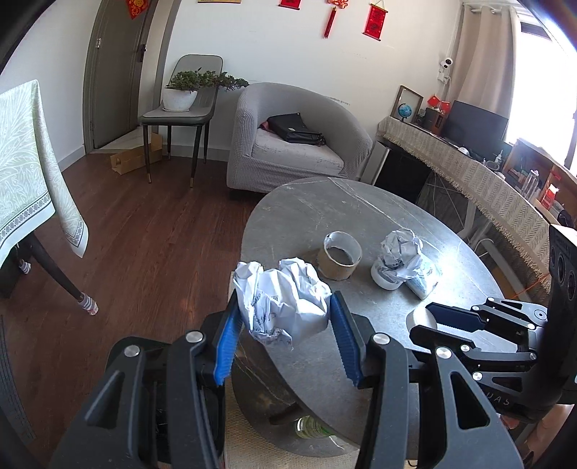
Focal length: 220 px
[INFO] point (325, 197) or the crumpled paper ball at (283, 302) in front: crumpled paper ball at (283, 302)
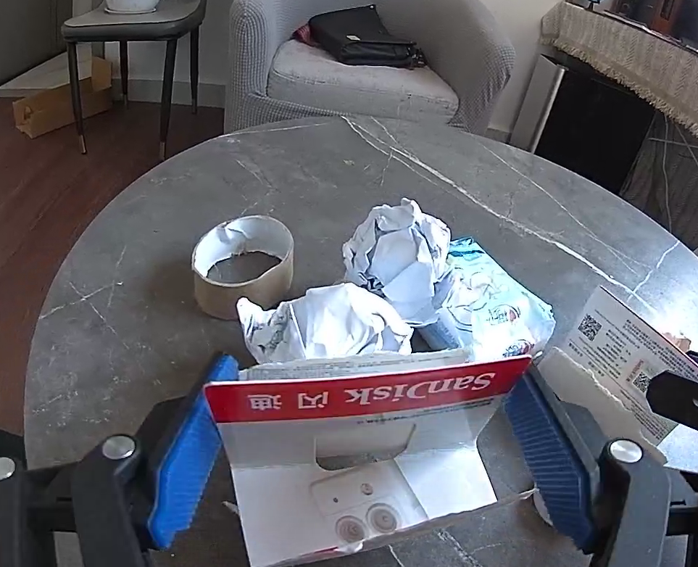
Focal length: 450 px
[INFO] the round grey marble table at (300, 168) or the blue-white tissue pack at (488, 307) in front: blue-white tissue pack
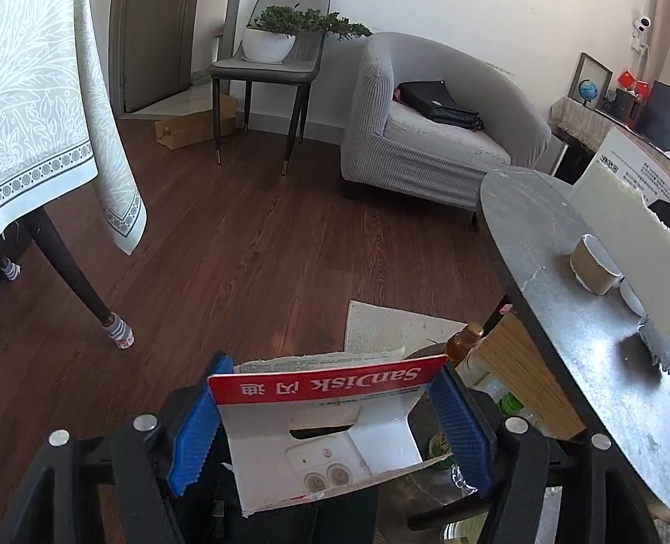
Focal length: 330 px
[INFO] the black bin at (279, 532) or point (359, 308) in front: black bin at (279, 532)
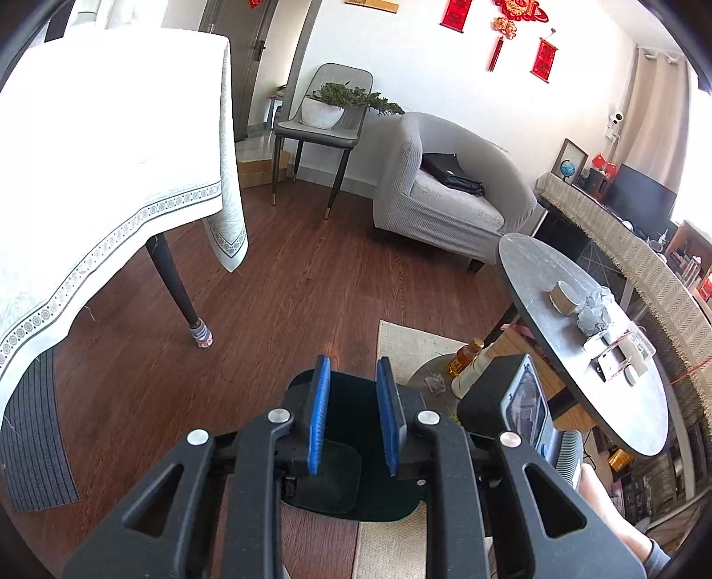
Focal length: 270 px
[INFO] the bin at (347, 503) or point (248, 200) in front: bin at (347, 503)
